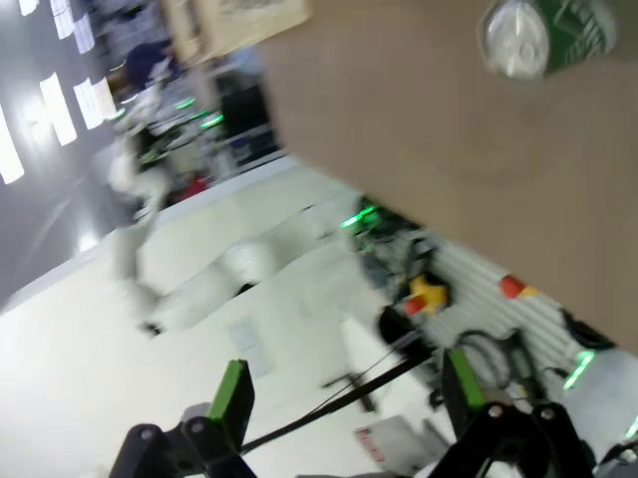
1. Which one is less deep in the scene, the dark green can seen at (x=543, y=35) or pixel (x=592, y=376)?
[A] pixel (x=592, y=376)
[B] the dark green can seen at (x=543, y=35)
B
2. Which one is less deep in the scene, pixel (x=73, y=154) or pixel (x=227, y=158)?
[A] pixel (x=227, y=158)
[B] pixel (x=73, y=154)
A
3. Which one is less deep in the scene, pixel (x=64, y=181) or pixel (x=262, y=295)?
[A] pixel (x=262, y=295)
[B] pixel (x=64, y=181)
A
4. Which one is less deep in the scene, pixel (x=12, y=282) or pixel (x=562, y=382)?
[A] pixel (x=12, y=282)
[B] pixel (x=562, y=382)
B
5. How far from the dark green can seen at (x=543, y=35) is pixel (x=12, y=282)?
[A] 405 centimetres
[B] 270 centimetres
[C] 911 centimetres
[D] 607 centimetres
B
